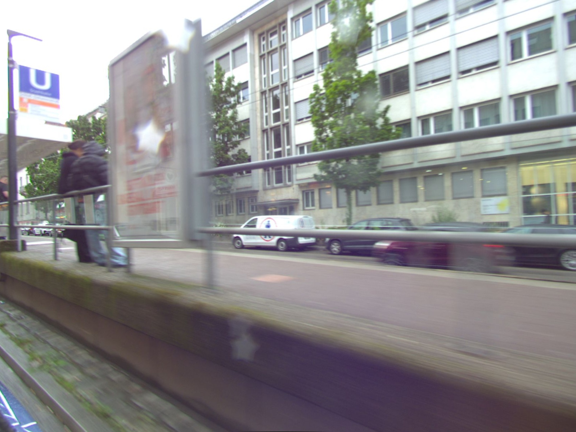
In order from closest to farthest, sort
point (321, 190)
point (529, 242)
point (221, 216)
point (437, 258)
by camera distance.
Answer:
point (321, 190)
point (221, 216)
point (529, 242)
point (437, 258)

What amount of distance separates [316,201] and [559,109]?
1.13 metres

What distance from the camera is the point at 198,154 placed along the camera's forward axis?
9.18ft

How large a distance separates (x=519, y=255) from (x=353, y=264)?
4.42 m

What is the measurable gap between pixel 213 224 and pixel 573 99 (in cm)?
198

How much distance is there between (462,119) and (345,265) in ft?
33.6

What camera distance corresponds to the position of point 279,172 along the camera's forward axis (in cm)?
218

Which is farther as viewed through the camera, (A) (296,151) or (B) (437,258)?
(B) (437,258)

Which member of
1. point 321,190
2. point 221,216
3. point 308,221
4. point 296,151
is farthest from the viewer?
point 221,216

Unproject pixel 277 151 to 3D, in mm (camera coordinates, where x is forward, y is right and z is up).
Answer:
(2111, -65, 370)

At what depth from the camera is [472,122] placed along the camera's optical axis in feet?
4.65

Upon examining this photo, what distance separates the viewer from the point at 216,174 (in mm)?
2665

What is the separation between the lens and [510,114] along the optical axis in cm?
139

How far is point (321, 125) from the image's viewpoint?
1855mm

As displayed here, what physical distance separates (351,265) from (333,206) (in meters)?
9.69

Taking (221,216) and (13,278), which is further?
(13,278)

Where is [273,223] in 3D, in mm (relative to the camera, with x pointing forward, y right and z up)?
(2177, -87, -41)

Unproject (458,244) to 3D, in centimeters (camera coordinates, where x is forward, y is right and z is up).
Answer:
(1019, 479, -79)

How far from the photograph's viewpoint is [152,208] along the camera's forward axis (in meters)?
3.11

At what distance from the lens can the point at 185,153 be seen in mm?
2812

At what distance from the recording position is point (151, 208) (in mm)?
3130

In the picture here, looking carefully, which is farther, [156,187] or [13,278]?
[13,278]

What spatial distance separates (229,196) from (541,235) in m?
1.81
